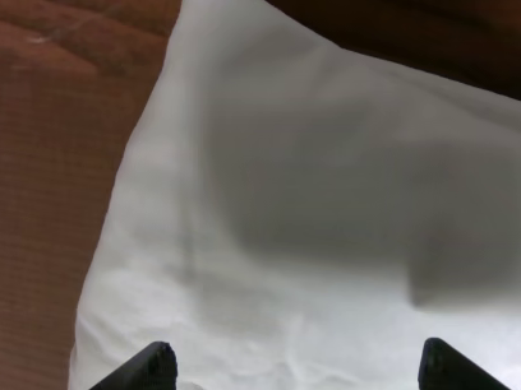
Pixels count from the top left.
how far the white cloth at (362,214) from gripper fingers
Tell me briefly. The gap between the jaw tips and the white cloth at (362,214) is about 5.7 cm.
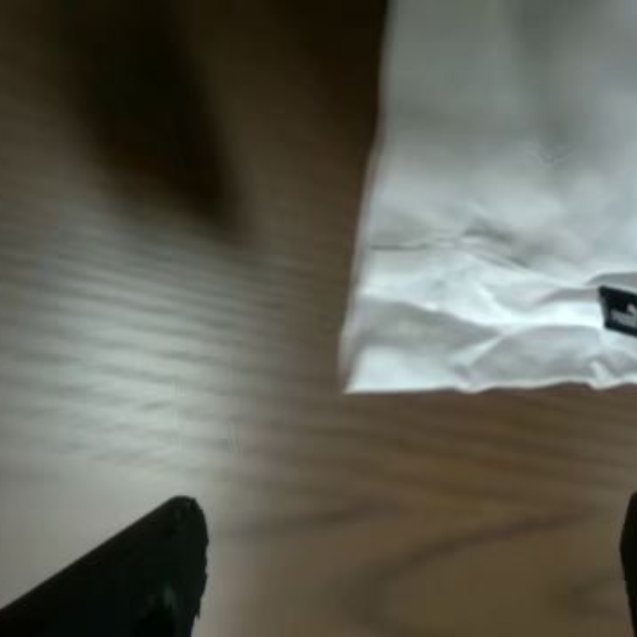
how far the label from gripper fingers
Tell me briefly. The gap between the jaw tips and the label is about 10.5 cm.
